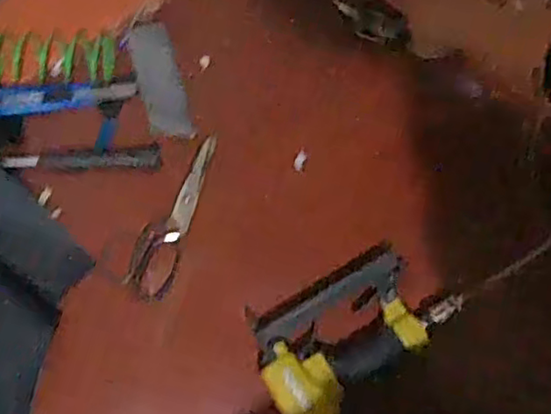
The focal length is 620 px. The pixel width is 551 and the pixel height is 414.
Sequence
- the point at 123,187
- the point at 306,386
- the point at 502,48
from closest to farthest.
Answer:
the point at 306,386 < the point at 123,187 < the point at 502,48

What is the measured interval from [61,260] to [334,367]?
30.2cm

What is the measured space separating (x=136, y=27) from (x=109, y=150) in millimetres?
164

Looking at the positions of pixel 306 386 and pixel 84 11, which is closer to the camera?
pixel 306 386

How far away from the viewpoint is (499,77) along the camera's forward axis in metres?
0.758

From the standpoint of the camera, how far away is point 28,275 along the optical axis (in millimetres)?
634

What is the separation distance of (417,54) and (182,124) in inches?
11.80

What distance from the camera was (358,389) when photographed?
619mm

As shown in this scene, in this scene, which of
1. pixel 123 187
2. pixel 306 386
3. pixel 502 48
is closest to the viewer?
pixel 306 386

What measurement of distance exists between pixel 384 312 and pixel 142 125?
328 mm

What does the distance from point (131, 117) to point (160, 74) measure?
0.061 metres

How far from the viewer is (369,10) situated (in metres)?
0.762

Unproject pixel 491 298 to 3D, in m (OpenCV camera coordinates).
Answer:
(0.215, 0.091, 0.668)

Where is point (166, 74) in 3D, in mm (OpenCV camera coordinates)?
(-127, -154, 705)

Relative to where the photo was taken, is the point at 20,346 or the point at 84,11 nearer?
the point at 20,346

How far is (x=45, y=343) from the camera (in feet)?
2.069

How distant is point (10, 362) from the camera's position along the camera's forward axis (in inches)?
24.06

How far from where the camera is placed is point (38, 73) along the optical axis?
672 millimetres

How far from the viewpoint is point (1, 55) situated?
0.675 meters

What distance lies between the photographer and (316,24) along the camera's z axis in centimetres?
77.0

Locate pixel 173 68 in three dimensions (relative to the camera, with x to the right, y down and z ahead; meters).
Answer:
(-0.122, -0.163, 0.715)

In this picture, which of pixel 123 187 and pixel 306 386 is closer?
pixel 306 386

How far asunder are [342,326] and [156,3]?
441 mm
